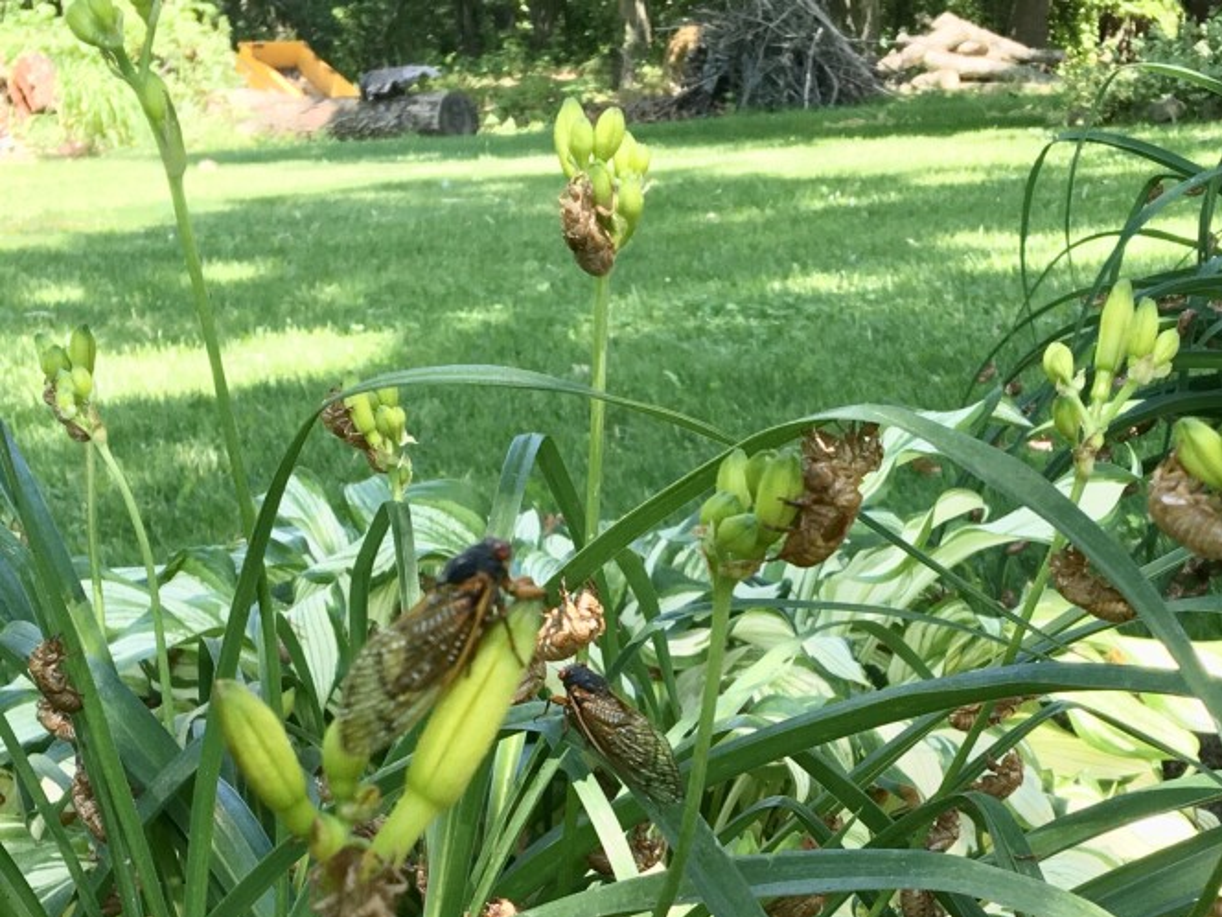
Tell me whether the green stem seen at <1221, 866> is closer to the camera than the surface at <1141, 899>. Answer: Yes.
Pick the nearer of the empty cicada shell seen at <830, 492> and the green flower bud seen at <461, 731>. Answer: The green flower bud.
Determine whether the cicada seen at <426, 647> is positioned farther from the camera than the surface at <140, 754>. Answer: No.
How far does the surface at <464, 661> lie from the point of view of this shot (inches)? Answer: 14.6 inches.
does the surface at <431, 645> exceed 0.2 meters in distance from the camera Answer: Yes.
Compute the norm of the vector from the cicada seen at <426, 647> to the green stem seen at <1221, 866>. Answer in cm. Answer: 14.7 centimeters.
